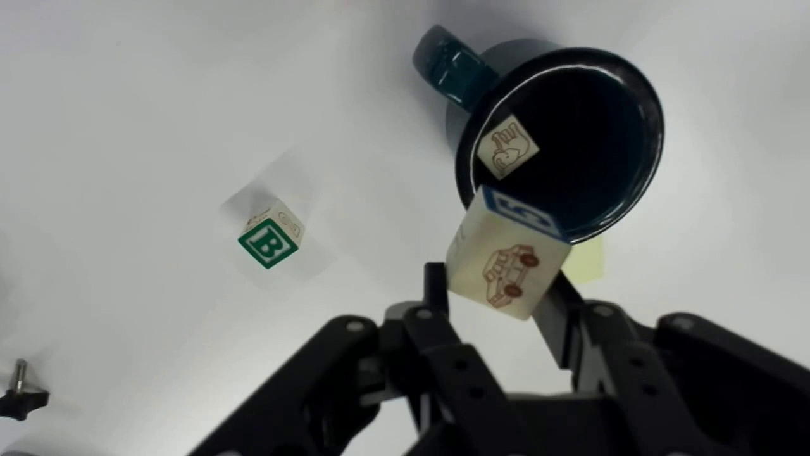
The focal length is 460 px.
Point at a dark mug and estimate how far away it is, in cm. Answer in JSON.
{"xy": [601, 133], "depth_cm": 27.4}
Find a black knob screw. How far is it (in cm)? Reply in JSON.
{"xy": [24, 400], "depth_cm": 38.9}
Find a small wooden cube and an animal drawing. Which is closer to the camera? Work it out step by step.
Small wooden cube: at (506, 259), depth ~ 15.0 cm
Animal drawing: at (508, 147), depth ~ 27.4 cm
Comparison: 15.0 < 27.4
Closer to the camera: small wooden cube
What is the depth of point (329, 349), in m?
0.109
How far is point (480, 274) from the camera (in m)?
0.152
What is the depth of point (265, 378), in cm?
41.8
